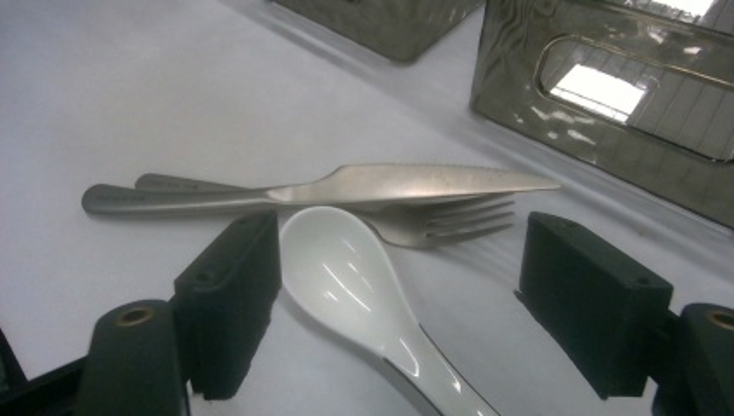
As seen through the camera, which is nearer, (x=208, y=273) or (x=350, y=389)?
(x=208, y=273)

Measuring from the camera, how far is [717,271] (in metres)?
0.159

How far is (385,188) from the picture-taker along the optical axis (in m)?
0.173

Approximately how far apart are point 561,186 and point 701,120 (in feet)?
0.192

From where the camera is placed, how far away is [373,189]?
174 millimetres

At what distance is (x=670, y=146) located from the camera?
0.155 metres

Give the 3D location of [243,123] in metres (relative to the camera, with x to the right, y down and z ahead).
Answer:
(-0.074, -0.050, 0.225)

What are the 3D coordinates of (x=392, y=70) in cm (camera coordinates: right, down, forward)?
(1.6, -8.9, 24.2)

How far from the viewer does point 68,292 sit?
0.572 feet

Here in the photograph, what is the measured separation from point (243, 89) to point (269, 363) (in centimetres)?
17.1

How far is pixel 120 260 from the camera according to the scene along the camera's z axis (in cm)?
18.1

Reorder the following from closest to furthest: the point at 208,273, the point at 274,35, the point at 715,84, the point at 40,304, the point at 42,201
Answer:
the point at 208,273 < the point at 715,84 < the point at 40,304 < the point at 42,201 < the point at 274,35

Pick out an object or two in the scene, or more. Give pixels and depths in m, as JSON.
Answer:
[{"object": "white spoon", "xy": [347, 267], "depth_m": 0.159}, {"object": "fork", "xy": [433, 222], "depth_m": 0.177}, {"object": "knife", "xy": [347, 189], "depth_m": 0.177}]

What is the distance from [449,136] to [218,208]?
12.8cm

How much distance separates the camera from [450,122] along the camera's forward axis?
21.5cm

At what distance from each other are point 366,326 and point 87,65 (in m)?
0.278

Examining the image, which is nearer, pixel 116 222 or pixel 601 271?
pixel 601 271

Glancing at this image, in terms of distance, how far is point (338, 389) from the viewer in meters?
0.146
